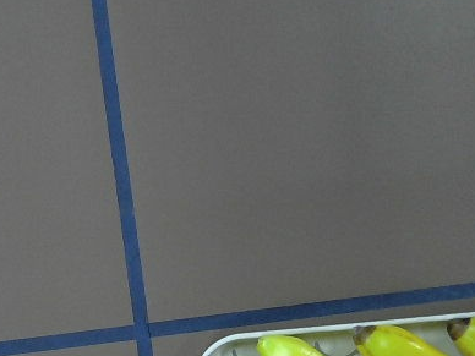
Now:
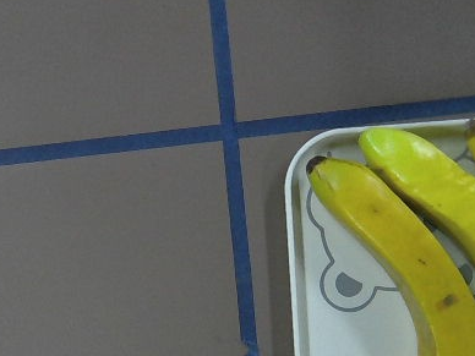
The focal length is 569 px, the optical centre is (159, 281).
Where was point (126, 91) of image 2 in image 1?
[48, 296]
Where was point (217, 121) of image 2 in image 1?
[130, 322]
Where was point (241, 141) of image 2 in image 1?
[154, 340]
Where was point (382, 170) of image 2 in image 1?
out of view
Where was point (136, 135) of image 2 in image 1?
[57, 336]
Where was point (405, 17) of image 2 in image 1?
[298, 229]
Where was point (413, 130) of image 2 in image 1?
[306, 335]
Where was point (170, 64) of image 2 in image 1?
[87, 272]
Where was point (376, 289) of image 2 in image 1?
out of view
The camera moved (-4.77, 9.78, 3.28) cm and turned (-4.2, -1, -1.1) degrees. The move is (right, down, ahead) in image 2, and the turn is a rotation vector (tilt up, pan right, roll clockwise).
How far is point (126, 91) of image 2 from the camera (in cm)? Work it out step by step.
Same point in image 1: (48, 296)
Lens distortion: small
Corrected for the turn = (48, 296) rotated by (4.2, 1, 1.1) degrees = (58, 252)
Disparity in y = 252 - 91 = 161 px
Pixels from centre = 252 - 281 = -29 px
Depth = (focal length * move down - pixels from centre * move ahead) / disparity = (569 * 9.78 - (-29) * 3.28) / 161 = (5564.82 - (-95.12)) / 161 = 5659.94 / 161 = 35.2 cm
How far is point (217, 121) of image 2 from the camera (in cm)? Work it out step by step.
Same point in image 1: (130, 322)
Lens distortion: small
Corrected for the turn = (130, 322) rotated by (4.2, 1, 1.1) degrees = (140, 280)
Disparity in y = 280 - 121 = 159 px
Pixels from centre = 280 - 281 = -1 px
Depth = (focal length * move down - pixels from centre * move ahead) / disparity = (569 * 9.78 - (-1) * 3.28) / 159 = (5564.82 - (-3.28)) / 159 = 5568.1 / 159 = 35.0 cm
